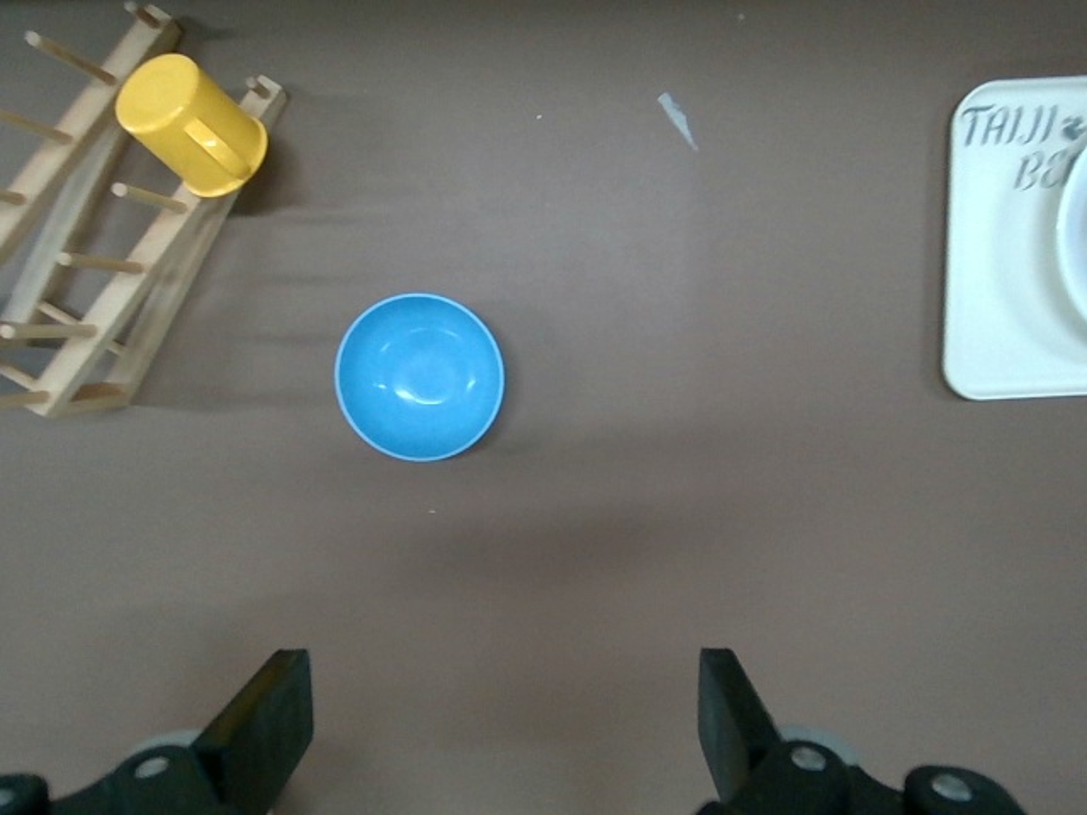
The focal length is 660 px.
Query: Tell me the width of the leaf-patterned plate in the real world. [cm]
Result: This photo doesn't show any leaf-patterned plate.
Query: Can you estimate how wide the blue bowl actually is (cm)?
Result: 13.8 centimetres
